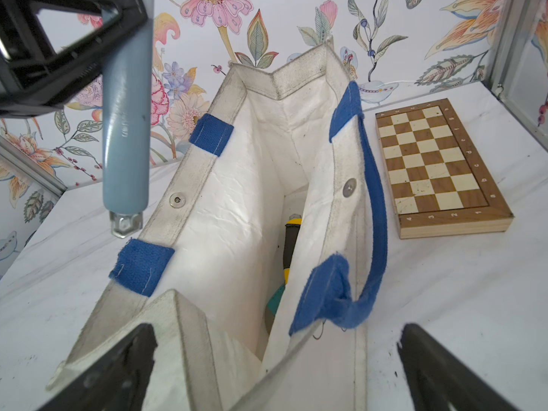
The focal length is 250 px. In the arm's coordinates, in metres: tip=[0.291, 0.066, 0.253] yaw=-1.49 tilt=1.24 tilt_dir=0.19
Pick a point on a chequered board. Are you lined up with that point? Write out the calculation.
Chequered board: pixel (438, 176)
Spot straight below the gripper: (348, 409)
Offset right in the image ≈ 0.174 m
Offset up in the image ≈ 0.239 m
Image right, in the arm's axes = (cos(yaw), sin(yaw)) = (cos(-1.49), sin(-1.49)) = (0.081, -0.997)
Image up, in the arm's axes = (-sin(yaw), cos(yaw)) = (0.997, 0.081)
Move = offset right × image right + offset up × image up = 0.174 × (0.081, -0.997) + 0.239 × (0.997, 0.081) = (0.252, -0.154) m
New position = tip + move = (0.291, 0.066) + (0.252, -0.154) = (0.543, -0.088) m
Length of the move = √(0.252² + (-0.154)²) = 0.295 m
Lined up (within 0.02 m)? 0.295 ≥ 0.02, so no
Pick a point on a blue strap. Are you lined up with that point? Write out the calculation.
Blue strap: pixel (142, 262)
Spot straight below the gripper: (348, 409)
Offset right in the image ≈ -0.125 m
Offset up in the image ≈ 0.072 m
Image right, in the arm's axes = (cos(yaw), sin(yaw)) = (cos(-1.49), sin(-1.49)) = (0.081, -0.997)
Image up, in the arm's axes = (-sin(yaw), cos(yaw)) = (0.997, 0.081)
Move = offset right × image right + offset up × image up = -0.125 × (0.081, -0.997) + 0.072 × (0.997, 0.081) = (0.062, 0.130) m
New position = tip + move = (0.291, 0.066) + (0.062, 0.130) = (0.353, 0.196) m
Length of the move = √(0.062² + 0.130²) = 0.144 m
Lined up (within 0.02 m)? 0.144 ≥ 0.02, so no
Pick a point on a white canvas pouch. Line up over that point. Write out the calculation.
White canvas pouch: pixel (278, 157)
Spot straight below the gripper: (348, 409)
Offset right in the image ≈ -0.035 m
Offset up in the image ≈ 0.245 m
Image right, in the arm's axes = (cos(yaw), sin(yaw)) = (cos(-1.49), sin(-1.49)) = (0.081, -0.997)
Image up, in the arm's axes = (-sin(yaw), cos(yaw)) = (0.997, 0.081)
Move = offset right × image right + offset up × image up = -0.035 × (0.081, -0.997) + 0.245 × (0.997, 0.081) = (0.241, 0.055) m
New position = tip + move = (0.291, 0.066) + (0.241, 0.055) = (0.532, 0.121) m
Length of the move = √(0.241² + 0.055²) = 0.247 m
Lined up to begin with (within 0.02 m)? 0.247 ≥ 0.02, so no
